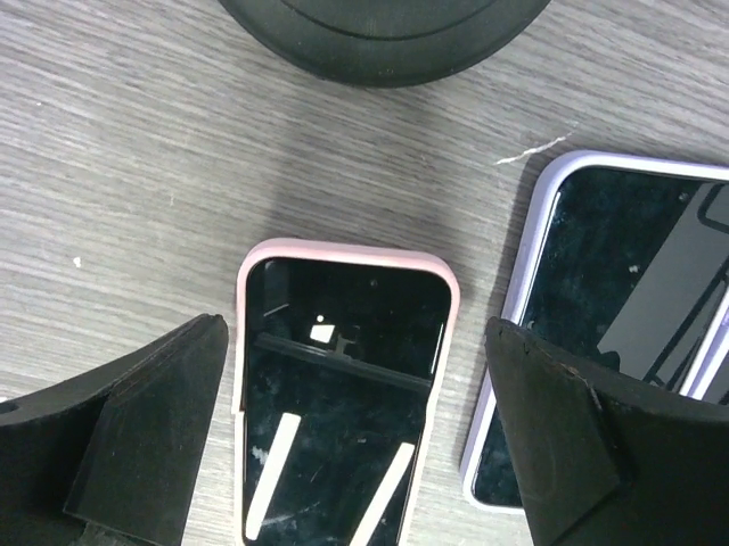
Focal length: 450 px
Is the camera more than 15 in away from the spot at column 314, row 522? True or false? False
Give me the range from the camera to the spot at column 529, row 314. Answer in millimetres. About 156 mm
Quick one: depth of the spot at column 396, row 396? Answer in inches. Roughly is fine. About 7 in
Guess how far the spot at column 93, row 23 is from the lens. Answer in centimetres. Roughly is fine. About 13 cm
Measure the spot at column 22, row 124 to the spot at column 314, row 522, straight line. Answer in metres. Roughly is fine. About 0.19 m
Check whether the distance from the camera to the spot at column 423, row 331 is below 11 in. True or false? True
